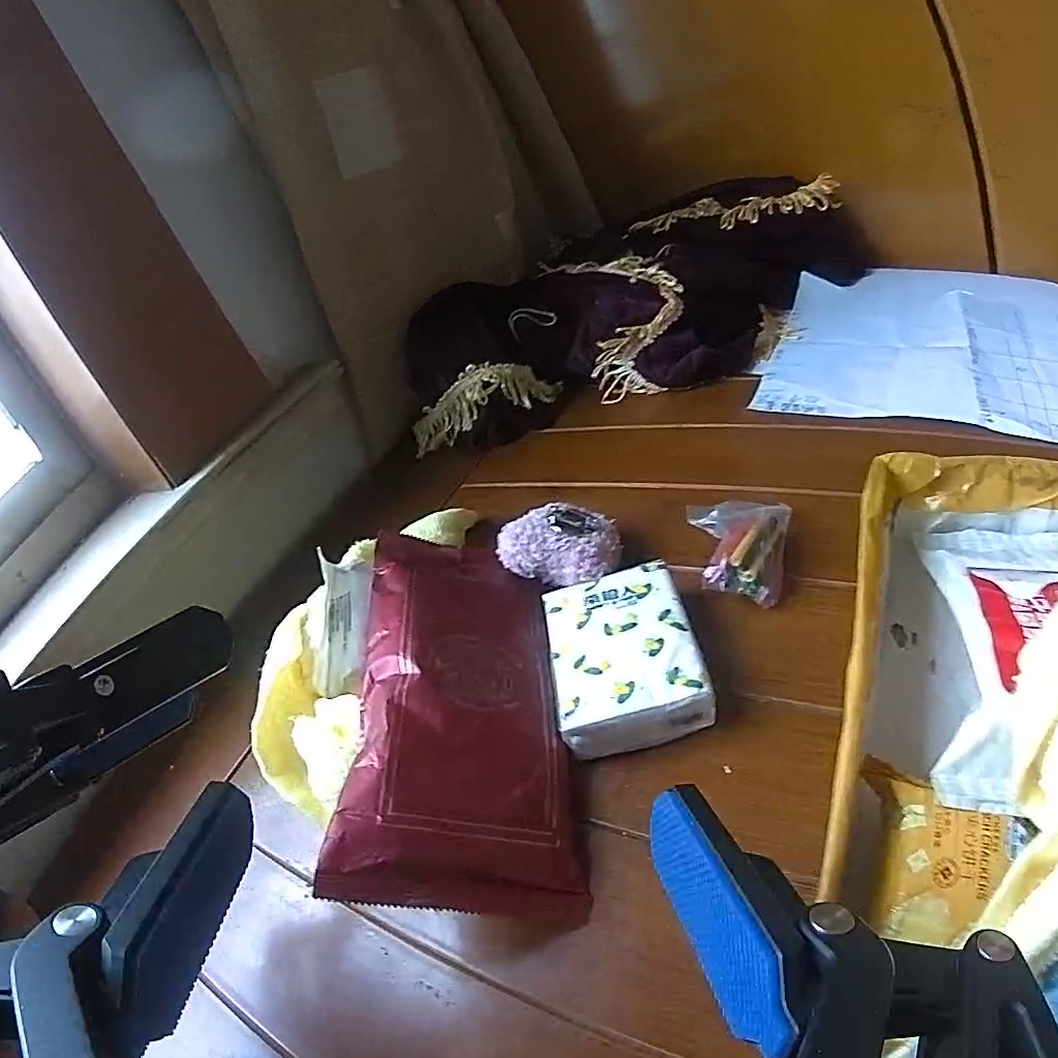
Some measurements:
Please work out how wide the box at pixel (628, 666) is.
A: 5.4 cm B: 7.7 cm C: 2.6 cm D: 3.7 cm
A

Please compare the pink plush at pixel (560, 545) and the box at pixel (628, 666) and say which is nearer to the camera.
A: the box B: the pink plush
A

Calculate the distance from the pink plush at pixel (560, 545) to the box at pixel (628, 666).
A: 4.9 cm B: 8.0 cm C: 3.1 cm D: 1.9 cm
B

